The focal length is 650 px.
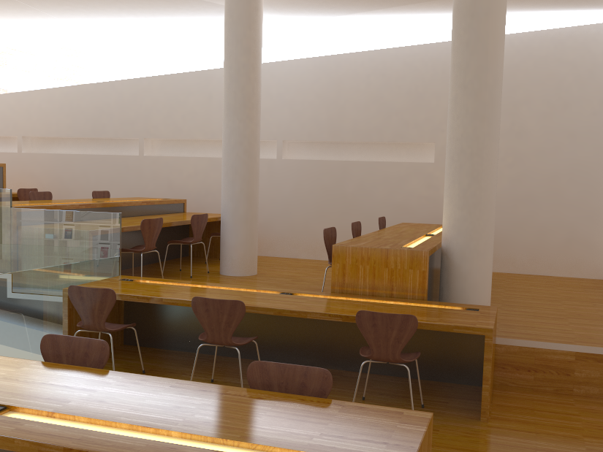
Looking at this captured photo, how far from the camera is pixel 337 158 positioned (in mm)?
9047

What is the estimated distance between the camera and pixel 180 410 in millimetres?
2483

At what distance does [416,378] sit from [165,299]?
6.47 feet

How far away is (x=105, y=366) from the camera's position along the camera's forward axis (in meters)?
5.05

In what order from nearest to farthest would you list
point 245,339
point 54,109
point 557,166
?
point 245,339 → point 557,166 → point 54,109

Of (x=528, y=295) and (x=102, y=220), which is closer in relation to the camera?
(x=102, y=220)

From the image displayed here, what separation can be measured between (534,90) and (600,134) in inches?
37.8

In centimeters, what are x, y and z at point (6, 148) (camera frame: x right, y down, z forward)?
(-483, -127, 1085)

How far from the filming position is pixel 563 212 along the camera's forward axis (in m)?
7.92

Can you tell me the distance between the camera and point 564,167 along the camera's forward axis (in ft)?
25.9

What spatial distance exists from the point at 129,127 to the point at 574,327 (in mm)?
7081

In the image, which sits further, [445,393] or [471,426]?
[445,393]

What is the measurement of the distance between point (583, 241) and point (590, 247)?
0.11 meters

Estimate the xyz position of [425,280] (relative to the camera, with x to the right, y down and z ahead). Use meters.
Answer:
(0.94, 0.42, 4.88)

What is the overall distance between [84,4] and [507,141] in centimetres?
579

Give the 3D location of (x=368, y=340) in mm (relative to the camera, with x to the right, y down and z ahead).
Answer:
(420, 715, 4017)

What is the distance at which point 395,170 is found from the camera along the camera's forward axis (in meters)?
8.57

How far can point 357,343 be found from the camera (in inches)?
198

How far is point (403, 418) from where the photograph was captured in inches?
95.6

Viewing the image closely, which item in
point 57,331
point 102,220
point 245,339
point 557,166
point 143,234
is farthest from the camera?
point 557,166

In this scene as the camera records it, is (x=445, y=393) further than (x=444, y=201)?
No

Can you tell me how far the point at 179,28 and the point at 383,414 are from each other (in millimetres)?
8227

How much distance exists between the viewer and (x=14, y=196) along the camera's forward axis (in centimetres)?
920
